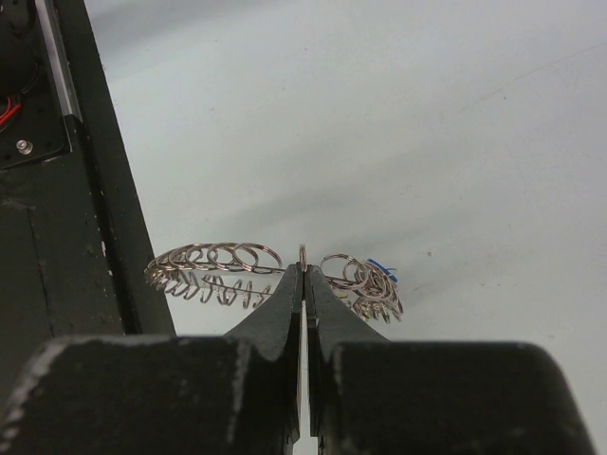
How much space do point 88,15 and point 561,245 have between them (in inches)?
22.08

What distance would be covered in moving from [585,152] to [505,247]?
0.475ft

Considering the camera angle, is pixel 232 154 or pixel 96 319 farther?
pixel 232 154

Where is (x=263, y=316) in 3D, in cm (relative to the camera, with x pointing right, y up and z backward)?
(-1.1, -2.2, -9.2)

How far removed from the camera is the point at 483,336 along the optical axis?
1.110ft

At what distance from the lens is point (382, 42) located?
0.41 meters

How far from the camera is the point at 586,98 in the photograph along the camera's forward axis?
15.88 inches

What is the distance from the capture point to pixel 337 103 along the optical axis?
39.3cm

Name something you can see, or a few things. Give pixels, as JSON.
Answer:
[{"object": "coil", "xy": [213, 270]}]

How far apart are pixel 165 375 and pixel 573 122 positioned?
0.49 metres

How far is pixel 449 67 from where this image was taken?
409mm

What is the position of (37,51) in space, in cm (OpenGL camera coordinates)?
(-28.6, 18.8, -38.8)

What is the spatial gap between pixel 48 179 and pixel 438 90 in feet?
1.35

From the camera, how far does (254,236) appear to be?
0.36 meters

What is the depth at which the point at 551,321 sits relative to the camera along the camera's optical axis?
34.3 cm

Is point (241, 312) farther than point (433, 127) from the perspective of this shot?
No

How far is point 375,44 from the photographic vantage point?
41.3 centimetres

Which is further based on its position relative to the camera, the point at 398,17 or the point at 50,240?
the point at 398,17
